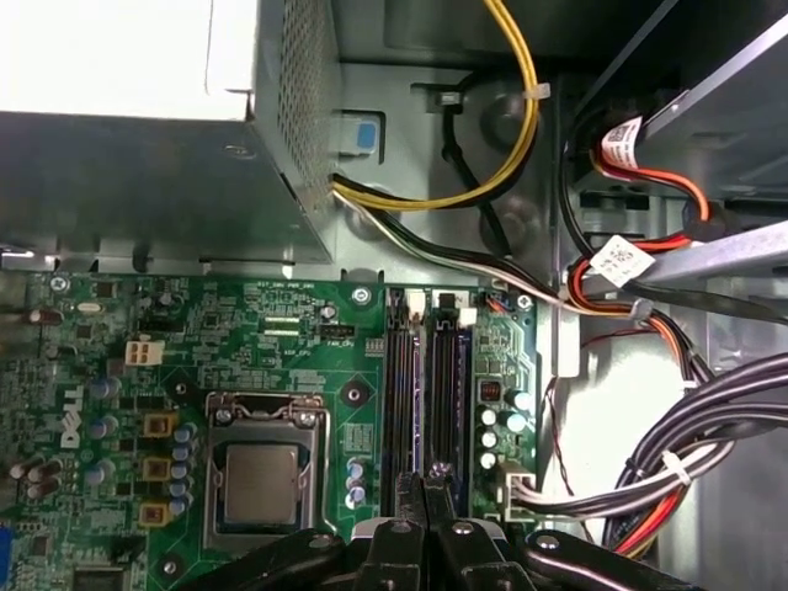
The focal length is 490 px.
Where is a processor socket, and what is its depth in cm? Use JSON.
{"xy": [264, 480], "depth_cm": 20.4}
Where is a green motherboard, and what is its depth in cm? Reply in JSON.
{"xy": [123, 323], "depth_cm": 21.2}
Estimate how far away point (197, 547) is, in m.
0.206
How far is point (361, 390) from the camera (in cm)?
21.4
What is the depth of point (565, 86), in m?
0.232
